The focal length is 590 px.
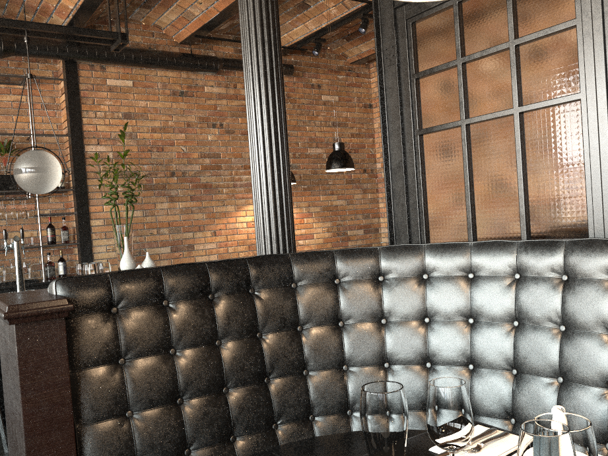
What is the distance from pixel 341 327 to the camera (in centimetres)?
237

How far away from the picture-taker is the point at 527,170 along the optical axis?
263 centimetres

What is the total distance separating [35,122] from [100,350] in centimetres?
520

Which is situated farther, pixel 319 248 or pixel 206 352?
pixel 319 248

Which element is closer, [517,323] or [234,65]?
[517,323]

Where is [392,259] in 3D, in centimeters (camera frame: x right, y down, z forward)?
(36, 13, 238)

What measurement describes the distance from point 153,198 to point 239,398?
4832 mm

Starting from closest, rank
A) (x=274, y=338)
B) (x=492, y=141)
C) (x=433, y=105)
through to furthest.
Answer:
(x=274, y=338), (x=492, y=141), (x=433, y=105)

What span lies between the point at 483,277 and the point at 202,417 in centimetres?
116

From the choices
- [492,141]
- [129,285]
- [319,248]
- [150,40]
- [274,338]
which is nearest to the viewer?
[129,285]

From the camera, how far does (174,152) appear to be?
6834 mm

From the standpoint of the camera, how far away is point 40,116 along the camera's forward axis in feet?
21.1

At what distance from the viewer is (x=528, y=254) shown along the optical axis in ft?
6.93

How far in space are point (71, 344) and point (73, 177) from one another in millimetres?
4712

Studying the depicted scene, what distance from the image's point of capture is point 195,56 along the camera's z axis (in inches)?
265

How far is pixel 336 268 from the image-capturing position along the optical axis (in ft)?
7.89

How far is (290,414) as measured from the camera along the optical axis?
2242 mm

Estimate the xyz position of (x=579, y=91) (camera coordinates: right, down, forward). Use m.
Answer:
(1.13, -0.56, 2.37)

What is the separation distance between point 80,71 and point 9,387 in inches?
199

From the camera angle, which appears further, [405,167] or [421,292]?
[405,167]

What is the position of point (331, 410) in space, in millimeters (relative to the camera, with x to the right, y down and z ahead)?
(107, 718, 2290)

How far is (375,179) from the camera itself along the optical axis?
8.49m

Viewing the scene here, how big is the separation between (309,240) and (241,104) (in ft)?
6.44
